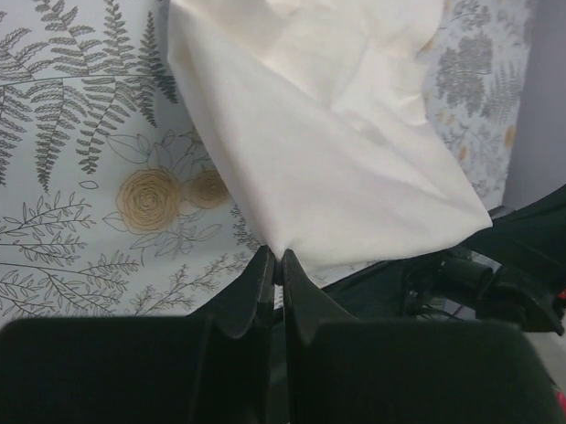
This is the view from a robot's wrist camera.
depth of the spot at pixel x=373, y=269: 41 centimetres
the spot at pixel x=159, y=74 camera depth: 20 centimetres
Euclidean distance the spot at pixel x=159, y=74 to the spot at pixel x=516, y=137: 66 centimetres
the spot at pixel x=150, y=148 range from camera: 21 centimetres
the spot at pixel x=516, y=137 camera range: 64 centimetres
